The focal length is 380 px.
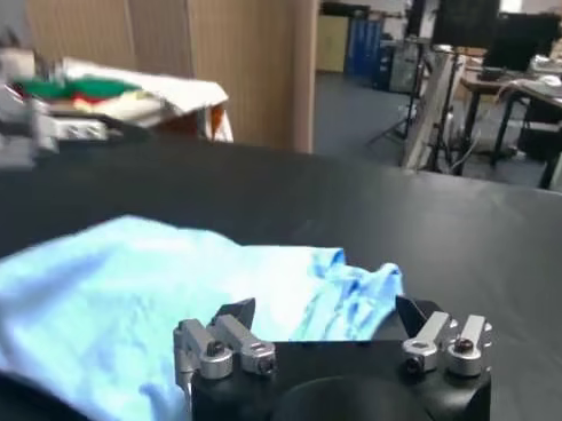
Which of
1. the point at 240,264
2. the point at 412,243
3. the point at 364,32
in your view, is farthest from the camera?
the point at 364,32

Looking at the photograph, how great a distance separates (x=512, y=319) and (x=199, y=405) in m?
0.28

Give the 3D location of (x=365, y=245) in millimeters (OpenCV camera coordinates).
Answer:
(91, 37, 398)

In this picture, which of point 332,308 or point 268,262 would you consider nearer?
point 332,308

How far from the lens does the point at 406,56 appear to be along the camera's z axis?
207.78 inches

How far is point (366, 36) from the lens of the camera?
6.05 meters

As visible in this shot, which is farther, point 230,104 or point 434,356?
point 230,104

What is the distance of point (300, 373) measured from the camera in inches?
5.74

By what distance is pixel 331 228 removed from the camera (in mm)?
430

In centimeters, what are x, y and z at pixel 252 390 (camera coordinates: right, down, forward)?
(-1.0, 6.7, 13.9)

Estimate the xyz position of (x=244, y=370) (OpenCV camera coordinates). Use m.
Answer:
(-0.014, 0.064, 0.150)

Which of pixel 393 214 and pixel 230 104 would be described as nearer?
pixel 393 214

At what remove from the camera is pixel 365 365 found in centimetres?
14.8

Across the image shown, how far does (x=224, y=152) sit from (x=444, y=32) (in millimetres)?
1764

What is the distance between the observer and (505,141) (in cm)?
346.3

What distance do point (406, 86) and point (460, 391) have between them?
19.471 ft

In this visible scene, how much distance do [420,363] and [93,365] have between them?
193 millimetres

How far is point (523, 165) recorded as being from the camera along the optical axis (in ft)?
9.99

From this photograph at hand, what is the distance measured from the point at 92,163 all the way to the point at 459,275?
537mm

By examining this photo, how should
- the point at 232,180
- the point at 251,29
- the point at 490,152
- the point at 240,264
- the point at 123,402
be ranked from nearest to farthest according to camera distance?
the point at 123,402
the point at 240,264
the point at 232,180
the point at 251,29
the point at 490,152

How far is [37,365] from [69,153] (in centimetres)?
47.8

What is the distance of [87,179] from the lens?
54.3 centimetres

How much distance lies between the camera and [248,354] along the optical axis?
0.15 metres
